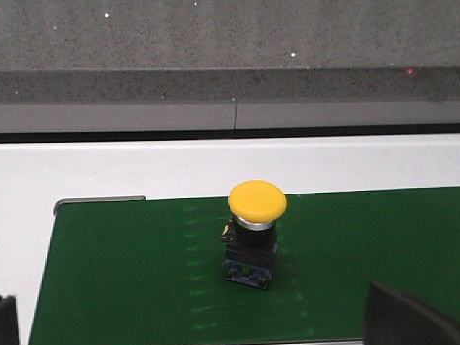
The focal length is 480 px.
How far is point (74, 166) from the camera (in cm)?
56.5
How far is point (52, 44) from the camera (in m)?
0.58
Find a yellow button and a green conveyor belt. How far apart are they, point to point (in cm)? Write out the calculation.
Yellow button: pixel (256, 200), depth ~ 30.6 cm
Green conveyor belt: pixel (133, 283), depth ~ 35.4 cm
Difference across the image ~ 10.4 cm
Depth difference = 35.4 - 30.6 = 4.8 cm
Total distance = sqrt(difference across the image**2 + depth difference**2) = sqrt(10.4**2 + 4.8**2) = 11.5 cm
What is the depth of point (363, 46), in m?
0.57
